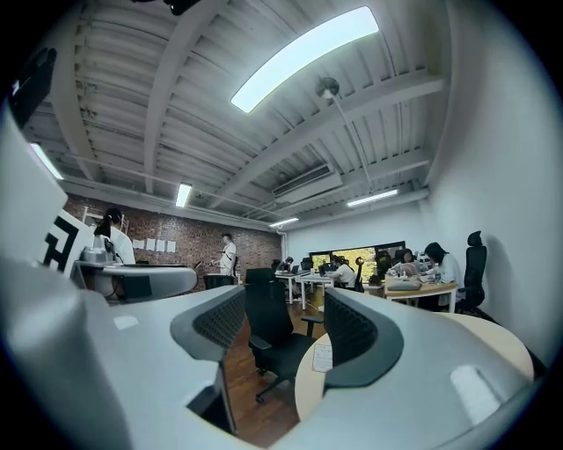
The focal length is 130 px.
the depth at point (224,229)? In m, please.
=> approx. 4.23 m
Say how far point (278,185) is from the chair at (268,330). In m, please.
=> approx. 2.87 m
